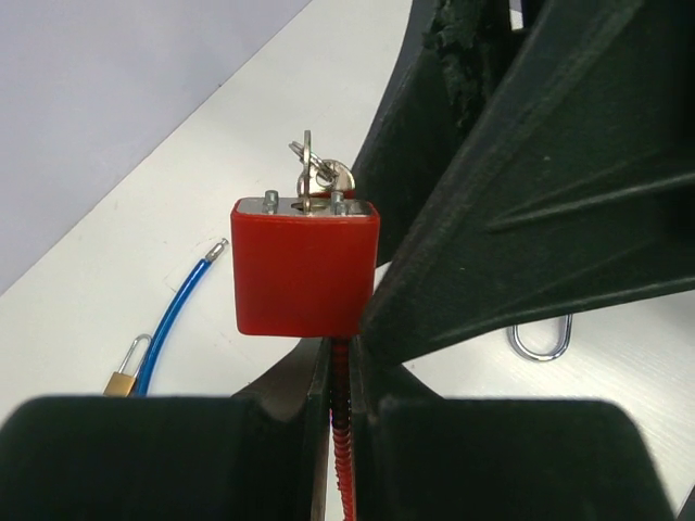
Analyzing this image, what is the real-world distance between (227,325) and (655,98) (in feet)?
1.46

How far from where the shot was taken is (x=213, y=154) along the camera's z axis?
0.57 m

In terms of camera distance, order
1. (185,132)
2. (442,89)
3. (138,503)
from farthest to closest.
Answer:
(185,132) → (442,89) → (138,503)

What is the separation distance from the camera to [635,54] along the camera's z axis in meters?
0.07

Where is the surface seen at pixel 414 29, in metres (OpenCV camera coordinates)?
(0.017, -0.064, 0.113)

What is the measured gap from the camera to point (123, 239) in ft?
1.76

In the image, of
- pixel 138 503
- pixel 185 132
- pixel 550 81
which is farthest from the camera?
pixel 185 132

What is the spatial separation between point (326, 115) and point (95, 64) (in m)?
0.27

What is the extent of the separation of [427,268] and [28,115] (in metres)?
0.54

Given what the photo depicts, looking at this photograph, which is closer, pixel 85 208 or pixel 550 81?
pixel 550 81

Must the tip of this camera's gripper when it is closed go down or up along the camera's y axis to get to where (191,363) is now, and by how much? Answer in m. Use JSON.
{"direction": "down", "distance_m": 0.086}

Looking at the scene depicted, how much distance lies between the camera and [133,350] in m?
0.47

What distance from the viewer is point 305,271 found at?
0.09m

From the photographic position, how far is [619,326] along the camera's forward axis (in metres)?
0.40

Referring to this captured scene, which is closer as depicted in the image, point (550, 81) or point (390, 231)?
point (550, 81)

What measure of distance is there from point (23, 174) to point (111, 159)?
100mm

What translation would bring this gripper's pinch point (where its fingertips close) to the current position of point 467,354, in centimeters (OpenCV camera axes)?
(11.9, 6.7, 26.3)

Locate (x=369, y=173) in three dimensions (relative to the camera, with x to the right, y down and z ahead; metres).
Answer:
(0.005, -0.026, 0.115)

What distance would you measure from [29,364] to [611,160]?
1.981 ft

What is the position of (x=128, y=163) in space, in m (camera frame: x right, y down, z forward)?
(-0.301, -0.141, 0.570)

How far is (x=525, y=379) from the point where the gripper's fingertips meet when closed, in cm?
31.0

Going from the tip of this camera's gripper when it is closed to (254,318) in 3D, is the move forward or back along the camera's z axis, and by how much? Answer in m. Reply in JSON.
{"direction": "back", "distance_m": 0.052}

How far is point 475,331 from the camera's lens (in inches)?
3.44

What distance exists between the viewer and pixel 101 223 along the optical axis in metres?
0.55

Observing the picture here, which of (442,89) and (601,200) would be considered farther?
(442,89)

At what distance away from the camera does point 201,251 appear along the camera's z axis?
51.0 centimetres

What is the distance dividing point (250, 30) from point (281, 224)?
0.63 m
